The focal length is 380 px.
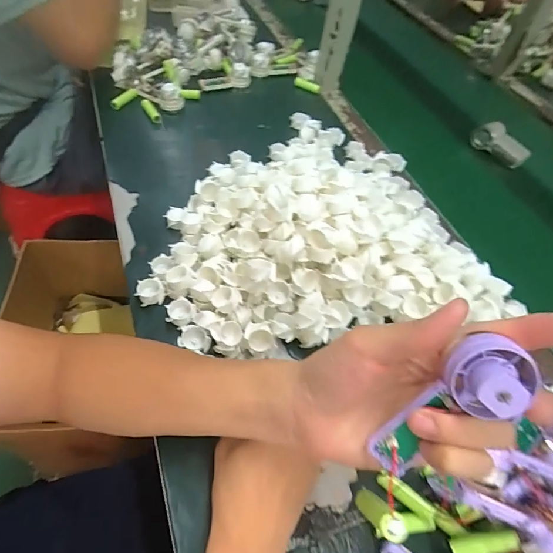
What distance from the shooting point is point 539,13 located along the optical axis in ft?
2.334

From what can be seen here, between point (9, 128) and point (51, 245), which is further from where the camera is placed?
point (51, 245)

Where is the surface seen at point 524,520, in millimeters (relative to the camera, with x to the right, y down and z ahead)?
(171, 169, 267)

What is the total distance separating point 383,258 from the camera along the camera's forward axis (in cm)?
42.6

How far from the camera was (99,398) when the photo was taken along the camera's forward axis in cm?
30.2

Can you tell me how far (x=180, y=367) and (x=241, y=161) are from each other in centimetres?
35.6

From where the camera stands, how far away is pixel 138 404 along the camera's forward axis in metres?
0.284

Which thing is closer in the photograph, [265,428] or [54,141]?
[265,428]

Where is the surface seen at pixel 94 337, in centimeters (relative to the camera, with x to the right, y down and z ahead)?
(-16.6, 5.6, 34.1)

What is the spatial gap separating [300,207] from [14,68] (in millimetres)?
738

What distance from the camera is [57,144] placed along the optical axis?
0.761 metres

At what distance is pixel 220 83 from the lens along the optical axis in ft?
2.244

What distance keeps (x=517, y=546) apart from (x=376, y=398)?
181 millimetres

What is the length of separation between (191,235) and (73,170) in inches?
19.13

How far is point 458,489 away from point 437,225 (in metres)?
0.338

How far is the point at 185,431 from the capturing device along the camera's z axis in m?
0.294

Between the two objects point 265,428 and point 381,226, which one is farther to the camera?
point 381,226

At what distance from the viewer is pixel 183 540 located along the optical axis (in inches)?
11.83

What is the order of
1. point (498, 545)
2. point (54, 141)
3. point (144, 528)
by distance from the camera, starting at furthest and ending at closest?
point (54, 141), point (144, 528), point (498, 545)

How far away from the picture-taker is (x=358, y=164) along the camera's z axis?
570mm

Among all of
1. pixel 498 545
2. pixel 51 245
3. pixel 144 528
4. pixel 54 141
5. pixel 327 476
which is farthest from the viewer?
pixel 51 245

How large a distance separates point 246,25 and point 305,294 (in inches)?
24.04

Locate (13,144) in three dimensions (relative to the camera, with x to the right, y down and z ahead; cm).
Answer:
(-50.8, -25.5, 72.2)
